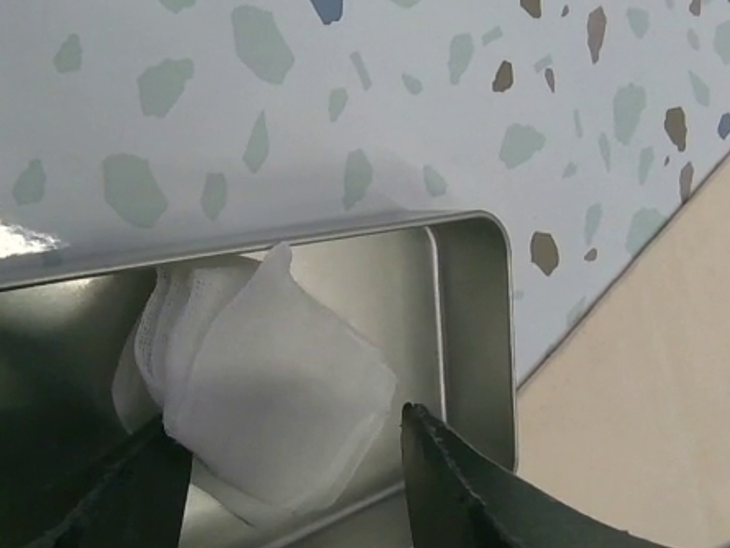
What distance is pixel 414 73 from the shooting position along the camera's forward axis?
0.195m

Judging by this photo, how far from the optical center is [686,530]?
0.324 metres

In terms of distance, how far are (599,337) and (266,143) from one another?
0.165m

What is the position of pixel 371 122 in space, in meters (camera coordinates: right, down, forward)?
(0.002, -0.043, 0.186)

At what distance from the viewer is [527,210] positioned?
23.2cm

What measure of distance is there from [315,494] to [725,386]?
288 millimetres

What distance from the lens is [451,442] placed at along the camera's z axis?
0.382 ft

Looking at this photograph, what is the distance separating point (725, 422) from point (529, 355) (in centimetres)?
17.3

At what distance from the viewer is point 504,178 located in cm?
22.3

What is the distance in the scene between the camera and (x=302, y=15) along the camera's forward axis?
16.9cm

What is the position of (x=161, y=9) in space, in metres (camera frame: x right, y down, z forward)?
(-0.046, -0.060, 0.146)

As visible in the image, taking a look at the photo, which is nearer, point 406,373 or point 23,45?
point 23,45

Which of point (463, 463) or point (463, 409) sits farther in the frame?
point (463, 409)

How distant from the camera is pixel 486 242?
188 mm

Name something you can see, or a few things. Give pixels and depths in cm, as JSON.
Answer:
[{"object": "steel tray", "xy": [481, 322], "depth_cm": 19.9}]

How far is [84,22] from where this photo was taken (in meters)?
0.135

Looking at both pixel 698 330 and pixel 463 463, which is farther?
pixel 698 330

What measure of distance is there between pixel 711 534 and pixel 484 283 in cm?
25.1
